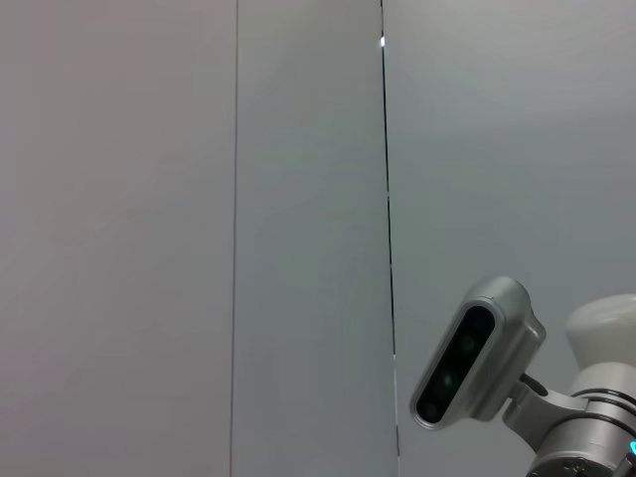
> ok so pixel column 139, row 245 and pixel column 37, row 74, which one is further away from the camera in this shot
Probably pixel column 139, row 245.
> ok so pixel column 357, row 286 and pixel column 185, row 121, which one is further away from the camera in this shot
Probably pixel column 357, row 286.
> ok so pixel column 164, row 268 and pixel column 471, row 187, which one is further away from the camera in this shot
Probably pixel column 471, row 187.
> I want to know how far pixel column 266, row 181 is from the camera. Measure in mm.
It's about 661 mm away.
> Give me the direct distance from pixel column 471, row 187 to pixel column 357, row 286. Measure in mm.
It comes to 216 mm.
